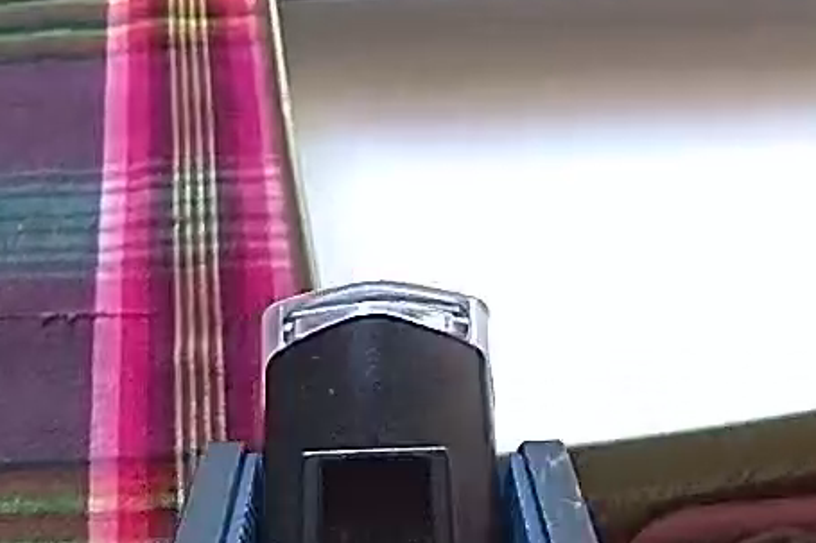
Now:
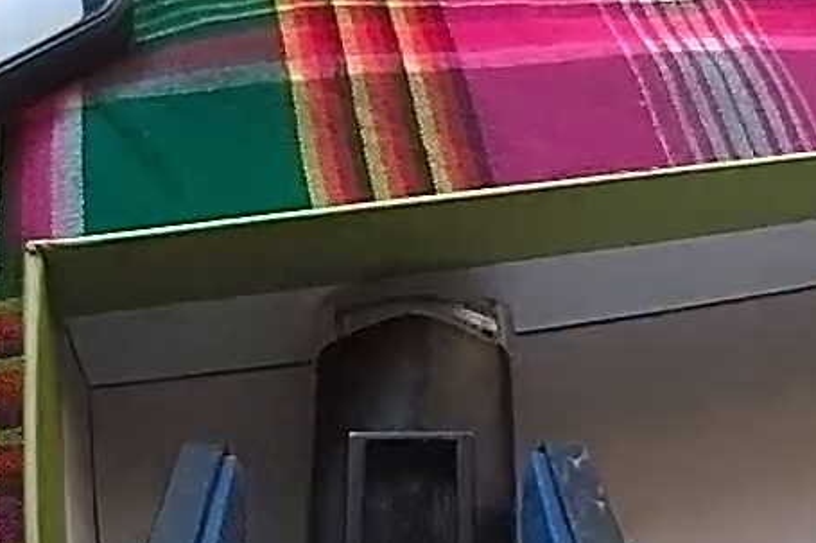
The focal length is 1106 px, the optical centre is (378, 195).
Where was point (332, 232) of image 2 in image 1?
out of view
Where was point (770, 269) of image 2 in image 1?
out of view
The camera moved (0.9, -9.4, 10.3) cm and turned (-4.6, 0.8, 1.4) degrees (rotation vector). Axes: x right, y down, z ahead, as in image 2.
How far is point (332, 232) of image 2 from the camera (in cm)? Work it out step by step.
In image 1: out of view, so can't triangulate
Estimated depth ≈ 13.5 cm
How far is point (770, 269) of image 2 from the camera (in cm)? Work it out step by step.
In image 1: out of view, so can't triangulate
Estimated depth ≈ 16.1 cm
